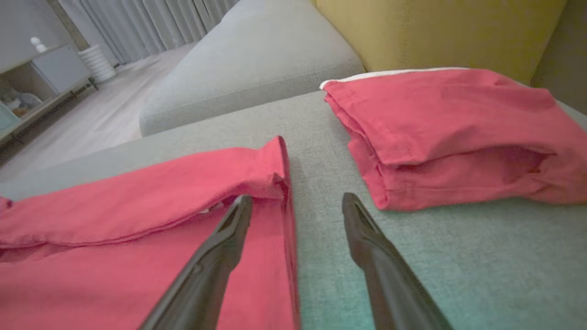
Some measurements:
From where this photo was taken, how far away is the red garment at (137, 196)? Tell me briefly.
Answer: The red garment at (137, 196) sits 185 millimeters from the camera.
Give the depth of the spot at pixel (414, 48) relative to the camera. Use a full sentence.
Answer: Seen from the camera, the spot at pixel (414, 48) lies at a depth of 385 millimeters.
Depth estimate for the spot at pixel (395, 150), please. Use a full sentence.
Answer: Looking through the camera, the spot at pixel (395, 150) is about 139 millimeters away.
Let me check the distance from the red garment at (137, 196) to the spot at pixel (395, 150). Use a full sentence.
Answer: The red garment at (137, 196) and the spot at pixel (395, 150) sit about 200 millimeters from each other.
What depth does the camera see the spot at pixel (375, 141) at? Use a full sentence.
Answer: The camera is separated from the spot at pixel (375, 141) by 146 millimeters.
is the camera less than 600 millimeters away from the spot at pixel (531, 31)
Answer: yes
